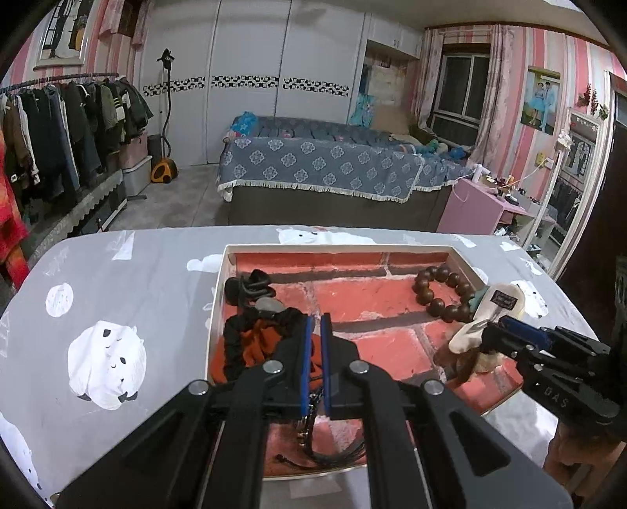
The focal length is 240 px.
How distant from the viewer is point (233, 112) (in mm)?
2601

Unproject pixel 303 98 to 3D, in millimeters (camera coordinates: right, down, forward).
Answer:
(-137, -2106, 2696)

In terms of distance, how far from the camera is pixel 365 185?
57.54 inches

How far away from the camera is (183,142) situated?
2621 mm

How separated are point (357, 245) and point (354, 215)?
1.32m

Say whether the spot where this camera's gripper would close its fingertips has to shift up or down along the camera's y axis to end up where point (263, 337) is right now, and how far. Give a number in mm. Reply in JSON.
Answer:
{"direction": "down", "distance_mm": 22}

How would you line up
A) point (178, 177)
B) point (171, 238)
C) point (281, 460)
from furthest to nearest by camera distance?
point (178, 177) > point (171, 238) > point (281, 460)

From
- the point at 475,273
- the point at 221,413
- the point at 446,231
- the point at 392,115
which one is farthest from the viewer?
the point at 392,115

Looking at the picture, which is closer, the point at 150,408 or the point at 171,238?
the point at 150,408

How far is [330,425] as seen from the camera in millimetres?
152

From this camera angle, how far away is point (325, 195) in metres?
1.44

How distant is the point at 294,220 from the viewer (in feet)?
4.92

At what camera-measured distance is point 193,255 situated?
293 millimetres

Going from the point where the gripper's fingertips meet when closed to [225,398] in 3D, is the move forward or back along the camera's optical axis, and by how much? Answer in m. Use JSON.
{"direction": "back", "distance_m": 0.068}

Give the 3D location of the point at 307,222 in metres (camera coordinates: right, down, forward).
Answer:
(-0.043, -0.222, 1.527)

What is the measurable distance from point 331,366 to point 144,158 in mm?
3049

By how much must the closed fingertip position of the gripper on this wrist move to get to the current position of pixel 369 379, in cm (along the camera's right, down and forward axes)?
(1.8, 0.5, -6.2)

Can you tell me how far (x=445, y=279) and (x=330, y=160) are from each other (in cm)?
118.0

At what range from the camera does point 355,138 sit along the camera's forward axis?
257.3cm

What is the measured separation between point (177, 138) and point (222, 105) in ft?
2.43

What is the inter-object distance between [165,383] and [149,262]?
0.17 meters

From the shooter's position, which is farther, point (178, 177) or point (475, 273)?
point (178, 177)

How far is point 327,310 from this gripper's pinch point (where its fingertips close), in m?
0.12

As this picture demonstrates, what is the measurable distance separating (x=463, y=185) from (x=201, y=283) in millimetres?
1875

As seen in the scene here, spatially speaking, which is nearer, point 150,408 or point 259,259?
point 150,408

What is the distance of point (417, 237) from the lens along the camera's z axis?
0.41 m

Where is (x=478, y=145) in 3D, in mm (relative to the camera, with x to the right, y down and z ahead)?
(1654, -1125, 1811)
